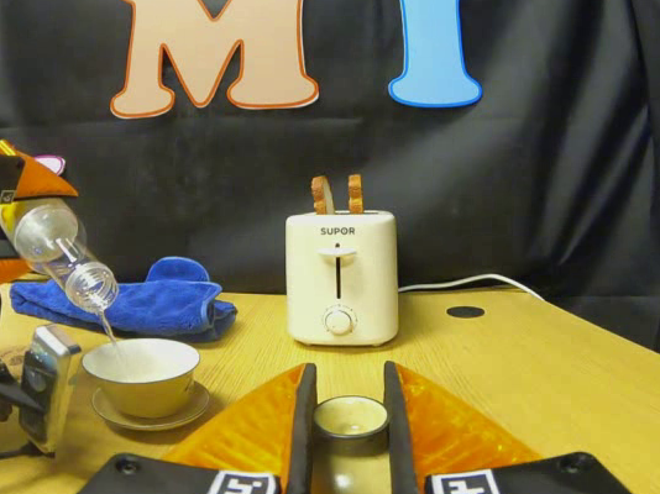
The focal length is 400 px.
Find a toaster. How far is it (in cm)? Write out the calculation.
Pixel: (341, 276)
Opposite edges: (286, 277), (396, 277)
Size in pixels = 396 − 286 = 110 px
Physical size ≈ 12.2 cm
Depth = focal length × physical size ÷ size in pixels = 400 × 12.2 ÷ 110 = 44.4 cm
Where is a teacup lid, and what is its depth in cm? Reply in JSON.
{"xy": [350, 419], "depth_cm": 11.5}
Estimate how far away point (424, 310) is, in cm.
56.1
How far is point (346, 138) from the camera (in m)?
0.67
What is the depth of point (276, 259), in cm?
68.7
